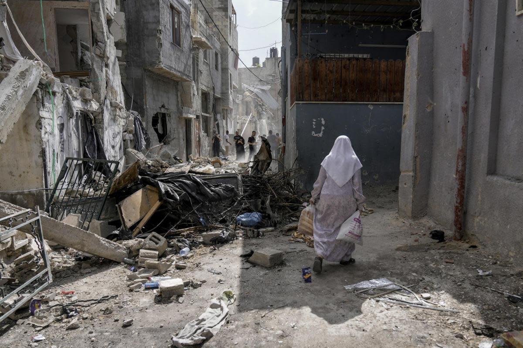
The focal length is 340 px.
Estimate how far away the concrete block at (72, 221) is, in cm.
512.5
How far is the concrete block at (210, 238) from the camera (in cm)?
532.8
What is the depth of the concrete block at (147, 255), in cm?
441.4
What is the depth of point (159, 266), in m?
4.14
